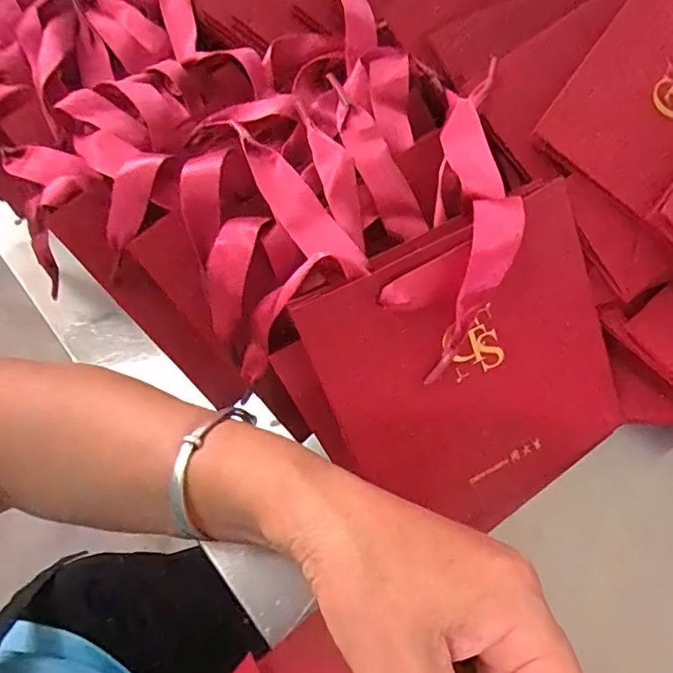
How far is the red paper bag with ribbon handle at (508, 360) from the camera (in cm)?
24.9
